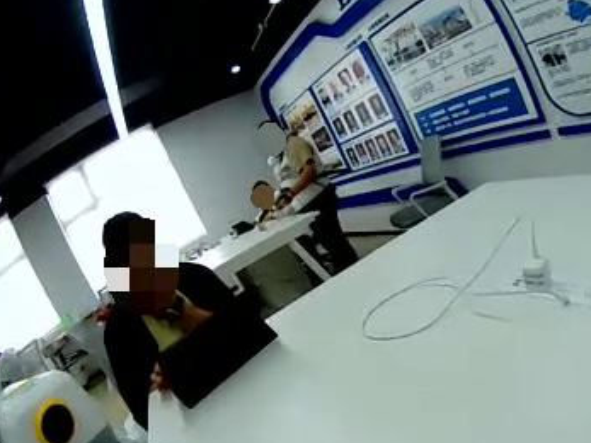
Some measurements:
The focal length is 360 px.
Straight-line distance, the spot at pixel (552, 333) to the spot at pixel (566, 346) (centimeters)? Around 3.3 centimeters, point to point.
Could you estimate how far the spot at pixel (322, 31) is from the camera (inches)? Around 125.1 inches.
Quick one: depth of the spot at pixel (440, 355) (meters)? Looks like 0.388 meters.
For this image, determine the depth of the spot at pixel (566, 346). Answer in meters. The camera is 0.283 meters from the spot at pixel (566, 346).
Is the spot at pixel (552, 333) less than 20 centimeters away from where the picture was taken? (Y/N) N.
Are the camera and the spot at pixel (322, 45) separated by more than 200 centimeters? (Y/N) Y.
